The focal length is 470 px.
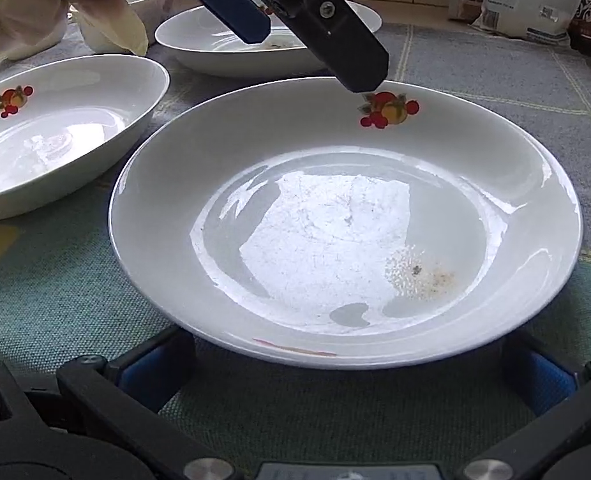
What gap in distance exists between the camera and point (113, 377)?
0.10 metres

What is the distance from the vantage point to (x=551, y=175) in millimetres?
175

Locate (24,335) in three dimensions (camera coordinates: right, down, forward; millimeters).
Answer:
(-108, 38, 164)

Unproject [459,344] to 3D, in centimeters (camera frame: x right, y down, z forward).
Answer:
(4.1, 2.7, 11.4)

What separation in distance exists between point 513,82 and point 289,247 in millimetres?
251

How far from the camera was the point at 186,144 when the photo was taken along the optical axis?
0.709 ft

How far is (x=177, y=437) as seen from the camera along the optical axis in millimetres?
67

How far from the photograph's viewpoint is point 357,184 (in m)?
0.22

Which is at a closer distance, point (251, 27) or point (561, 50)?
point (251, 27)

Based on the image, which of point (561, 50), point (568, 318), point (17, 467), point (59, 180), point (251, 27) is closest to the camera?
point (17, 467)

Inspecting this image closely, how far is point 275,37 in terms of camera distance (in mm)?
396

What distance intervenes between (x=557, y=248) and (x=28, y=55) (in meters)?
0.53

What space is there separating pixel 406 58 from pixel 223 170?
222 mm

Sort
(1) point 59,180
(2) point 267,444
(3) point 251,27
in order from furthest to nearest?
(3) point 251,27
(1) point 59,180
(2) point 267,444

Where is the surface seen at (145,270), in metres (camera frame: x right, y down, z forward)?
(-0.049, 0.010, 0.151)

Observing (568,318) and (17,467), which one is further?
(568,318)

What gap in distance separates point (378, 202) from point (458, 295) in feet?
0.20

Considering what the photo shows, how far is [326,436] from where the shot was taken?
132 mm

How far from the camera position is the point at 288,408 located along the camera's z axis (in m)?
0.14

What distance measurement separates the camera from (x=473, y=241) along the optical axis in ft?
0.61

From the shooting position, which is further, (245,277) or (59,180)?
(59,180)

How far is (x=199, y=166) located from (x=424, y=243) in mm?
107

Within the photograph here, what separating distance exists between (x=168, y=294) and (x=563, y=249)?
0.13 metres
